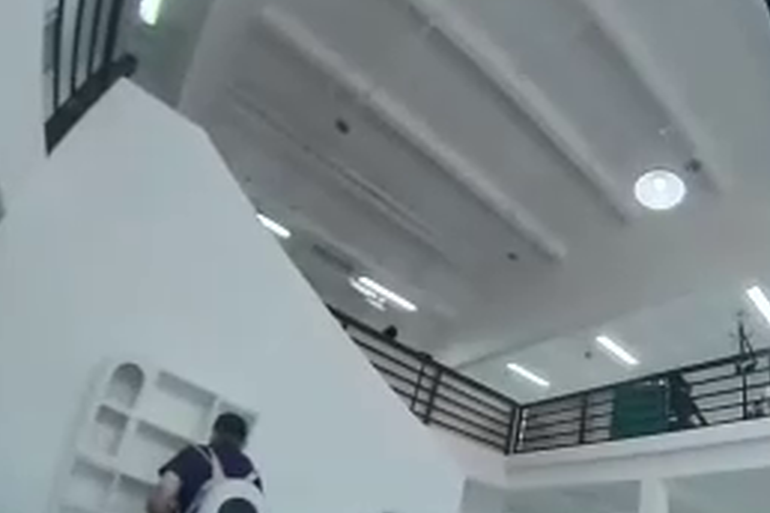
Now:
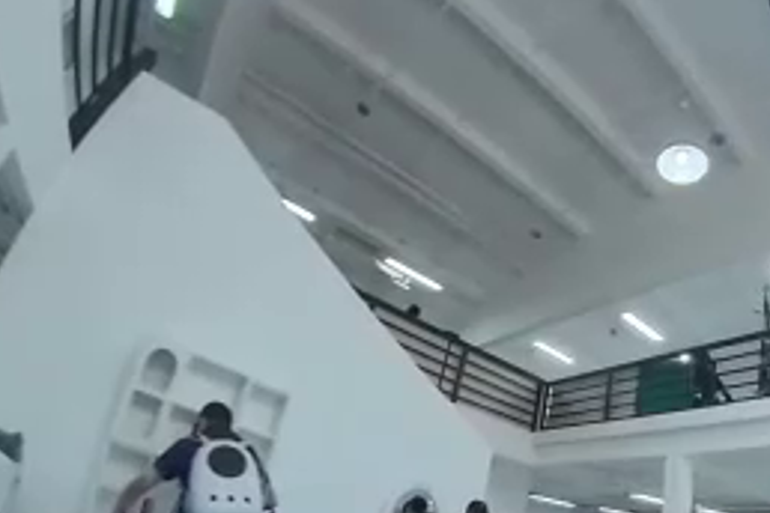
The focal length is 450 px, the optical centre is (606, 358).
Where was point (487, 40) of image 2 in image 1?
[470, 61]
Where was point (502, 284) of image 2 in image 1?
[478, 306]
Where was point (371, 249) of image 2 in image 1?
[346, 267]
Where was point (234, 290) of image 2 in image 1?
[205, 305]
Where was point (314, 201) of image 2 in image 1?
[290, 217]
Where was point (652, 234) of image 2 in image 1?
[628, 258]
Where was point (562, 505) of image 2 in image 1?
out of view
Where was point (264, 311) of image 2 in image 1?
[235, 328]
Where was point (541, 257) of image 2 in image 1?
[517, 280]
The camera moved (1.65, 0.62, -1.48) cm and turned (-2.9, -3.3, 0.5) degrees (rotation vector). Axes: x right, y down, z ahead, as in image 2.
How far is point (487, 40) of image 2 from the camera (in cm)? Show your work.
In image 1: (470, 61)
Lens distortion: too large to triangulate
Estimated depth ≈ 460.2 cm
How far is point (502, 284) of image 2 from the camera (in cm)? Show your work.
In image 1: (478, 306)
Lens distortion: small
Corrected for the turn = (478, 306) rotated by (2.9, 3.3, -0.5) degrees = (504, 285)
Disparity in x = 504 - 502 = 2 px, too small to triangulate
Estimated depth ≈ 892.6 cm
